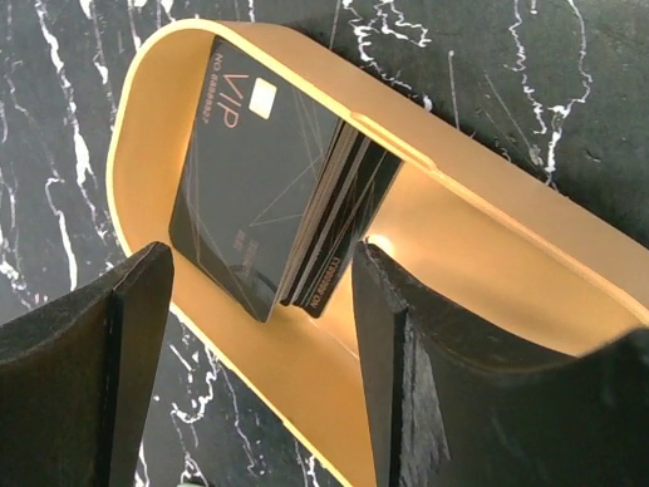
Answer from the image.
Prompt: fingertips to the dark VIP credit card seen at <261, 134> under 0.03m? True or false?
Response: False.

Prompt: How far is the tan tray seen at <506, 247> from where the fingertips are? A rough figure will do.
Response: Approx. 0.07m.

